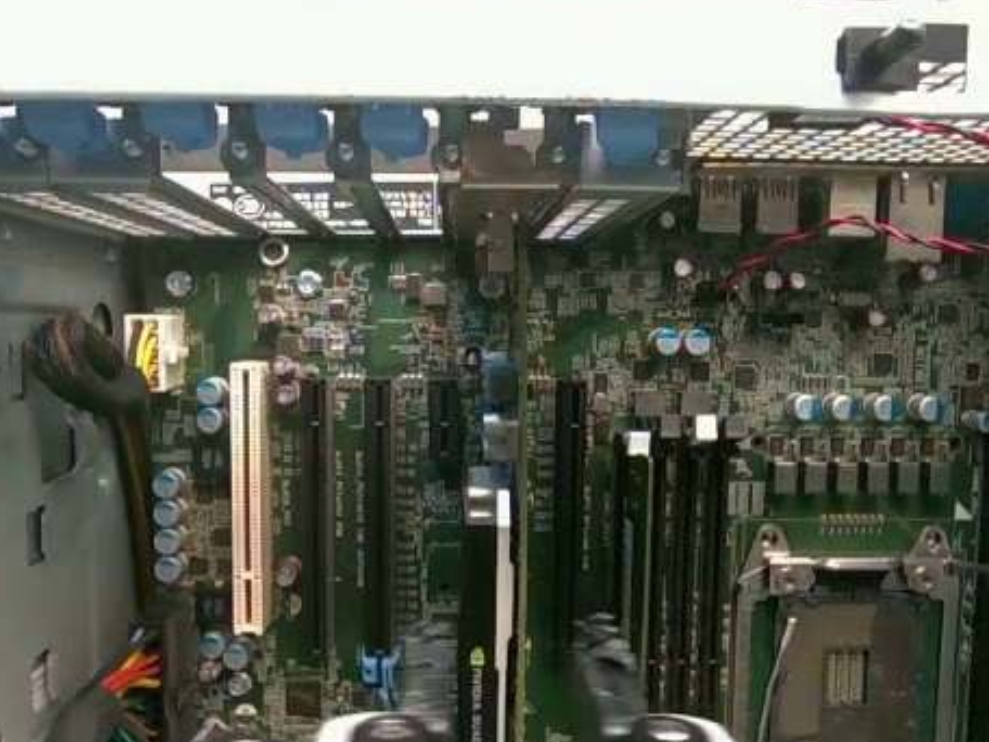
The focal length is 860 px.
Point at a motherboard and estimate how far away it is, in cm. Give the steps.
Pixel: (428, 458)
Edge pixels: (172, 589), (982, 512)
Apparent span = √((982 - 172)² + (589 - 512)²) = 814 px
True span ≈ 27.0 cm
Distance = focal length · true span / apparent span = 860 · 27.0 / 814 = 28.5 cm
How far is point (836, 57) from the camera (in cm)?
12.4
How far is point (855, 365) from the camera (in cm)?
27.9
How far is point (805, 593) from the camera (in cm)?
28.2
